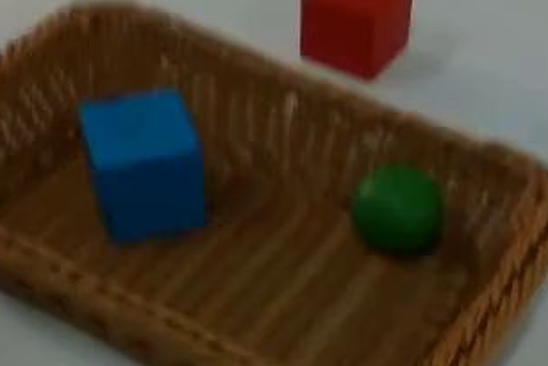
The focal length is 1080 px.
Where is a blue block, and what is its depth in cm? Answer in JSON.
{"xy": [147, 168], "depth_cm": 50.2}
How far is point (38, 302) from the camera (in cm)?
50.0
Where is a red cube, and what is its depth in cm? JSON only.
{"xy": [357, 4], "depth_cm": 61.4}
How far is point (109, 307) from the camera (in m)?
0.44
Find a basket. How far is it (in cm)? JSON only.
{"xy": [334, 343], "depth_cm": 49.0}
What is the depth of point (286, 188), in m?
0.56
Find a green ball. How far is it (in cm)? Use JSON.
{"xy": [397, 204], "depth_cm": 50.8}
